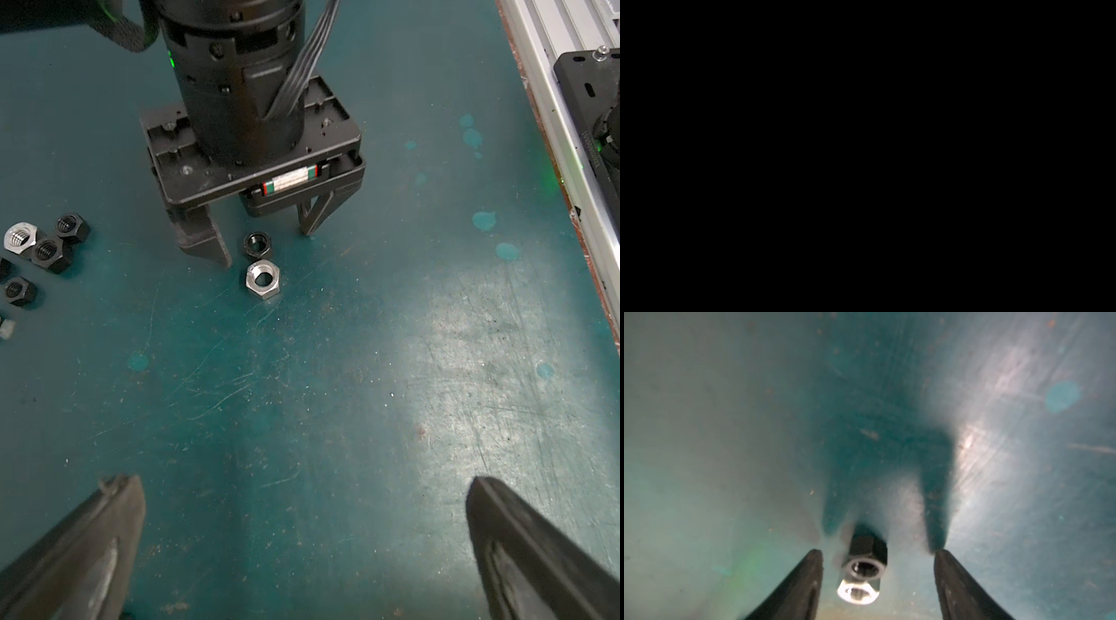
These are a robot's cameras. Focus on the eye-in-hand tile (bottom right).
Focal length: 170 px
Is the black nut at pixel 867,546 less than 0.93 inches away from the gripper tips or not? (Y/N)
Y
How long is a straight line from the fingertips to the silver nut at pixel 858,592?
2.4 centimeters
